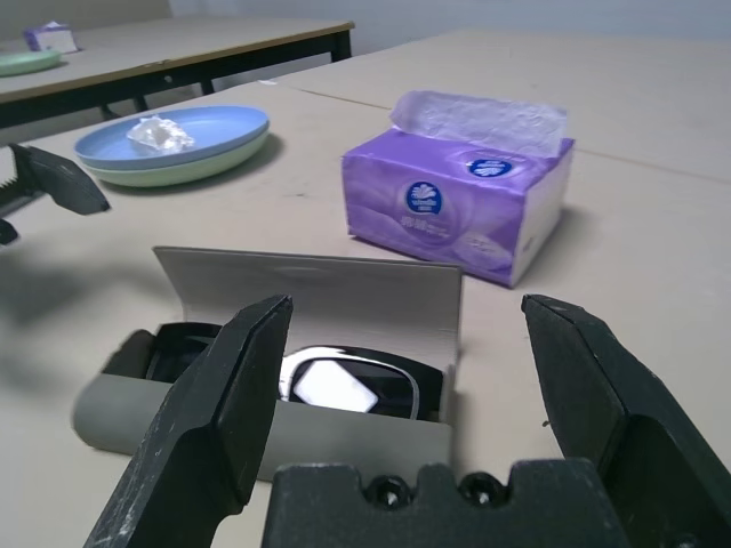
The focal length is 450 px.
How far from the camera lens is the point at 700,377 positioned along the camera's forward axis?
20.4cm

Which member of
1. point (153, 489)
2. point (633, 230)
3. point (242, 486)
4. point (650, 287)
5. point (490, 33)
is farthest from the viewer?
point (490, 33)

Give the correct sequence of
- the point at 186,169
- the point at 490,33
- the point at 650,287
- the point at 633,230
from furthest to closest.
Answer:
1. the point at 490,33
2. the point at 186,169
3. the point at 633,230
4. the point at 650,287

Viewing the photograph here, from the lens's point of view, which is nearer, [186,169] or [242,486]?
[242,486]

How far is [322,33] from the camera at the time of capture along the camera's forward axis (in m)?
1.35

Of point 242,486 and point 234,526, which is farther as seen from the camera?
point 234,526

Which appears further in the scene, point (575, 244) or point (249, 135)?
point (249, 135)

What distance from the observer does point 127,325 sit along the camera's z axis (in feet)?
0.86

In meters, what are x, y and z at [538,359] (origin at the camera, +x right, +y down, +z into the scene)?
(0.045, 0.021, 0.113)

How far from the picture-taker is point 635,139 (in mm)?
448

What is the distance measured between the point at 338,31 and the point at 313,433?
4.809 ft

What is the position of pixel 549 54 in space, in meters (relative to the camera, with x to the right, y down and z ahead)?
(0.350, -0.410, 0.826)

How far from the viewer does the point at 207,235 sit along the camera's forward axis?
344 millimetres

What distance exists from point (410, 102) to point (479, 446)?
215 mm

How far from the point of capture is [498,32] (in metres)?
1.07

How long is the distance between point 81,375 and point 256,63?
1.22 metres

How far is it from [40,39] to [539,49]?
1.31 meters

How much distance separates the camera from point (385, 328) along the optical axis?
0.770ft

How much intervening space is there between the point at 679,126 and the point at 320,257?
0.46 m

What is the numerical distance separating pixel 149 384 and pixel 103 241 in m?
0.21

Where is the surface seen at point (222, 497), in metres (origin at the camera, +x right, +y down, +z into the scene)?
(-0.026, 0.042, 0.085)

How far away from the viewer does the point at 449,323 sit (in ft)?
0.73

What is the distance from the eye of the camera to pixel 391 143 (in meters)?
0.29
